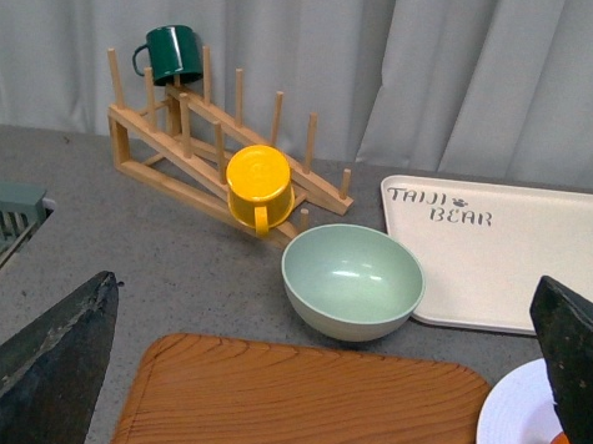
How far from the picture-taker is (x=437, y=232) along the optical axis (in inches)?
25.22

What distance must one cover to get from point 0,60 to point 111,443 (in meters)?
0.61

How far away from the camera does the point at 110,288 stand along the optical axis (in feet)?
0.31

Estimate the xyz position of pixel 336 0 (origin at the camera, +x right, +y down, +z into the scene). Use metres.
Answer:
(0.051, -0.286, 0.631)

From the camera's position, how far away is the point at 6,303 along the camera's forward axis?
0.48 m

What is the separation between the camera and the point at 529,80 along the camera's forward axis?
669 mm

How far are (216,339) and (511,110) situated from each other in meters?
0.52

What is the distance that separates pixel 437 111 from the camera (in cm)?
72.7

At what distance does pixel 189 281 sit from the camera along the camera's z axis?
528 millimetres

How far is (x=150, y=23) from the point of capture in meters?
0.68

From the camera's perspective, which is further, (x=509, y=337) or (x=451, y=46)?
(x=451, y=46)

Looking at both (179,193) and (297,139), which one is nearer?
(179,193)

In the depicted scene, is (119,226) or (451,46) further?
(451,46)

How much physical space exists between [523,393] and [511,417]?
28 millimetres

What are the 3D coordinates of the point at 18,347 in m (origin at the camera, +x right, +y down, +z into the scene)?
(-0.042, 0.019, 0.074)

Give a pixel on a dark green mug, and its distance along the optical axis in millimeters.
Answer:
(172, 53), 660 millimeters

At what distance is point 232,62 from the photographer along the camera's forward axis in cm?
70.6

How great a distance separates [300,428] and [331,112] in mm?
462
